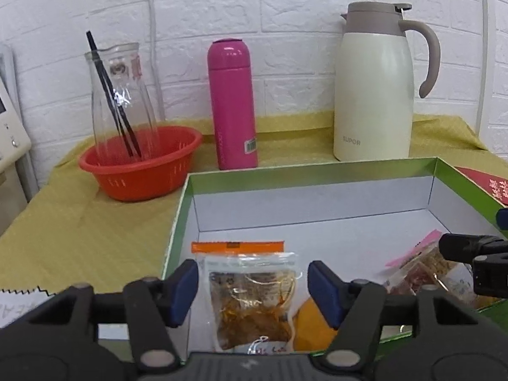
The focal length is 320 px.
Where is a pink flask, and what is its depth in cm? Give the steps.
Position in the image: (234, 103)
Edge pixels: (211, 106), (253, 102)
Size in the image = √((253 − 211)² + (106 − 102)²) = 42 px
True size ≈ 6.2 cm
Depth = focal length × true size ÷ size in the image = 320 × 6.2 ÷ 42 = 47.2 cm
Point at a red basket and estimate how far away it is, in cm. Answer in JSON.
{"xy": [140, 166], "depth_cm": 36.2}
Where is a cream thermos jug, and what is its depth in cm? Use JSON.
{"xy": [374, 94], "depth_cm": 42.1}
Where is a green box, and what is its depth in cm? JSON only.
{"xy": [184, 205], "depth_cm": 26.6}
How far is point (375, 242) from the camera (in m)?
0.299
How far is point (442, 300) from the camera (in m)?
0.080
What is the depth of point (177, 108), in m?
0.524
